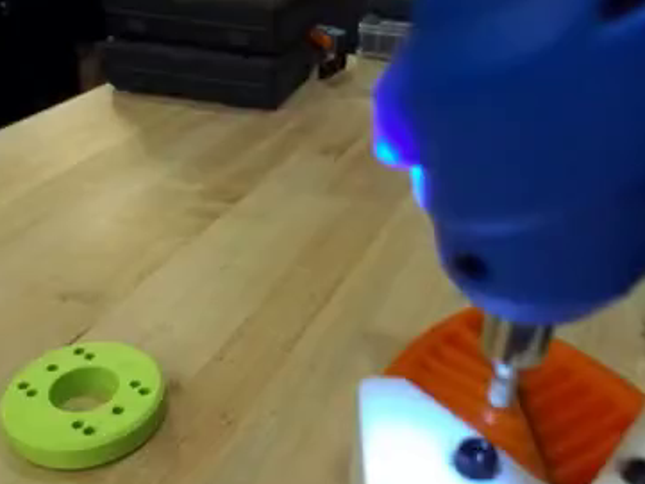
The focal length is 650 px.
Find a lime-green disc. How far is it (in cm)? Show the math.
Location: (81, 400)
Edges: (2, 411), (161, 400)
Apparent size = √((161 − 2)² + (411 − 400)²) = 159 px
True size ≈ 8.5 cm
Distance from the camera = focal length × true size ÷ apparent size = 650 × 8.5 ÷ 159 = 34.7 cm
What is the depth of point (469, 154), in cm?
7.9
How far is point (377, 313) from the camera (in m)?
0.47
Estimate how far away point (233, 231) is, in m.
0.56
